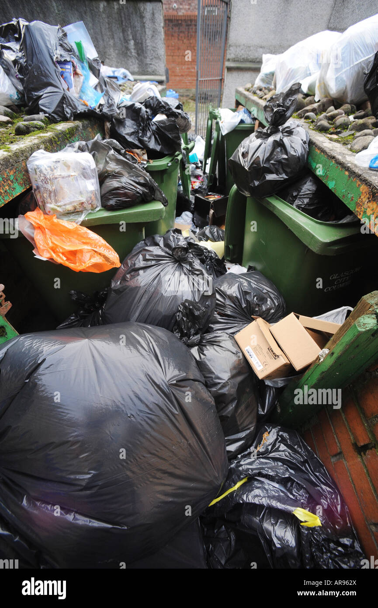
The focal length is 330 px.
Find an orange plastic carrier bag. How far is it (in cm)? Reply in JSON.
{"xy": [71, 244], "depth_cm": 129.3}
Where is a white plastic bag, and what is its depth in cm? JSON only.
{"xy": [65, 183], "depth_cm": 136.3}
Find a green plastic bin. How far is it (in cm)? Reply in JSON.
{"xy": [169, 188], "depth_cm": 236.6}
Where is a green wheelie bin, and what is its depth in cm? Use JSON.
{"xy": [222, 150], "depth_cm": 326.4}
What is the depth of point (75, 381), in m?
0.930
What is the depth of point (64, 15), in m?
4.275
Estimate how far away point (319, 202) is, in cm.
147.9
